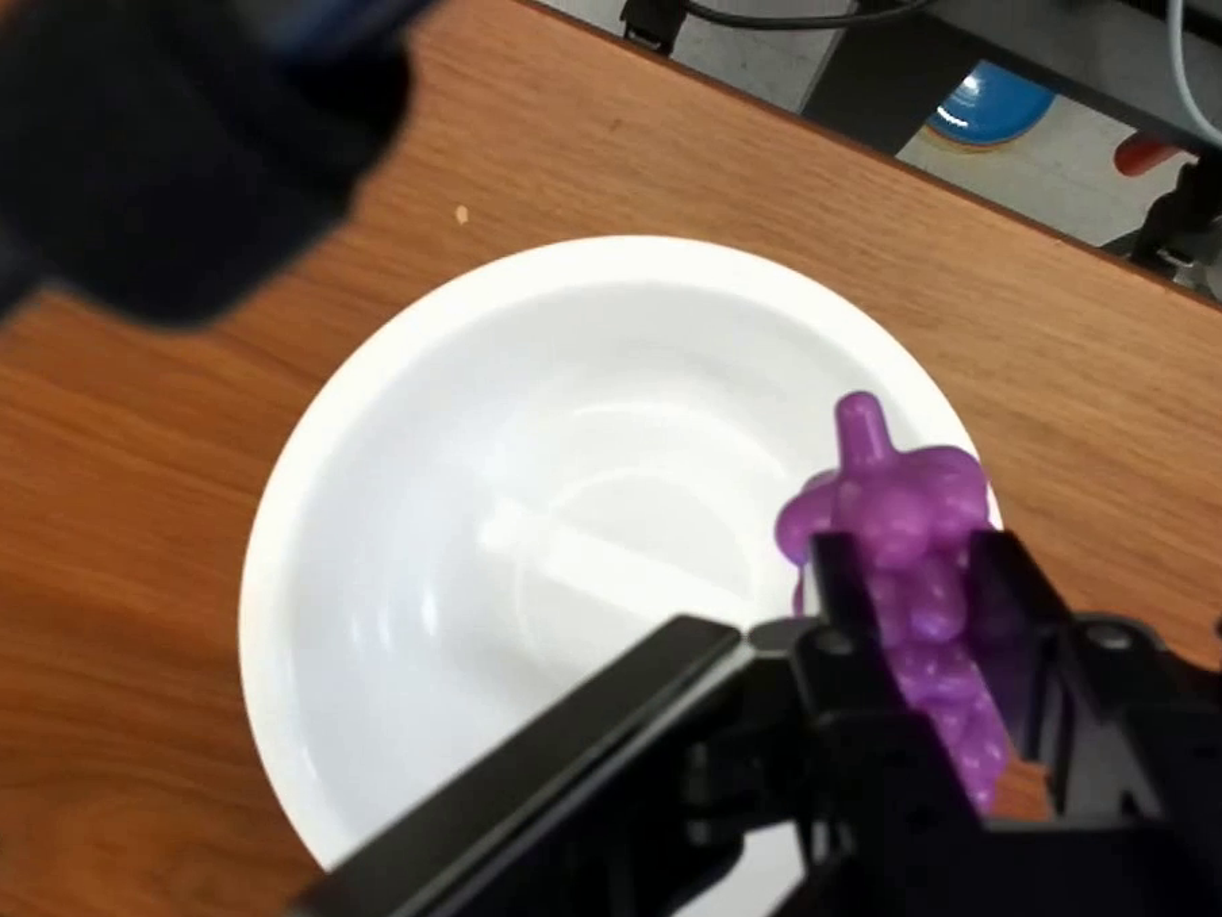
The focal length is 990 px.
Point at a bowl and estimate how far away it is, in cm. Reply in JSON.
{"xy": [430, 447], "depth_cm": 29.3}
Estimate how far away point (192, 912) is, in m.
0.32
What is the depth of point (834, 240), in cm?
34.2
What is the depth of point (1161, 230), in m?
0.46
